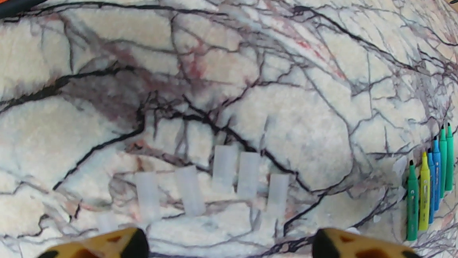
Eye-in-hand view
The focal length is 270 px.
Direction to move the gripper sideways, toward the dark green pen located at 412,198: right.
In image coordinates, the gripper lies on the following side of the teal pen located at 442,131: left.
In image terms, the vertical direction the dark green pen located at 412,198 must move to reach the teal pen located at 442,131 is up.
